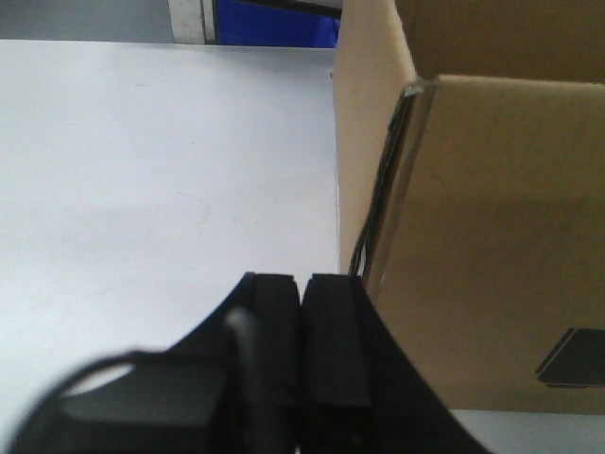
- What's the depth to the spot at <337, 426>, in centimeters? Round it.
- 7 cm
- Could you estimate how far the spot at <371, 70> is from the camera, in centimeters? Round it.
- 22 cm
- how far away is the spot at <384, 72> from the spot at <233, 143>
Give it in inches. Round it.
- 13 in
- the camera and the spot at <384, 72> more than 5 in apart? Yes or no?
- yes
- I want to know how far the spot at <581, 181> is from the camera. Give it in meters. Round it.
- 0.16 m
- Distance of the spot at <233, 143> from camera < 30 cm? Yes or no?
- no
